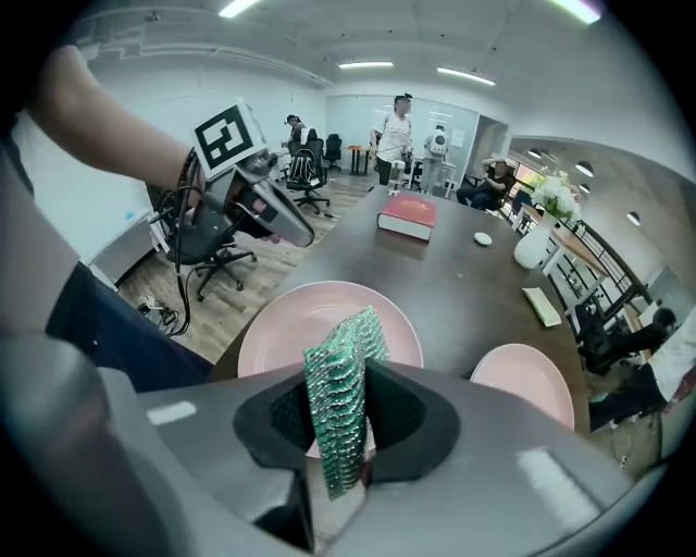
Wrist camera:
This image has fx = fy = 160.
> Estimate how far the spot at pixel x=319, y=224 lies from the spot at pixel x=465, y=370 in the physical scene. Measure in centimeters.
206.3
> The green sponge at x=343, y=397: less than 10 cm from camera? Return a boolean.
true
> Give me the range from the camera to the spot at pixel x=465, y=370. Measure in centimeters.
21.1
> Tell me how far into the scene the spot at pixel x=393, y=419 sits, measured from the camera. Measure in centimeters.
7.1
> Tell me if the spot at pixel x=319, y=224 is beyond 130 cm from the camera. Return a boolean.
true
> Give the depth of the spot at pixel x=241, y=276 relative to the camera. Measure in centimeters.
133.1
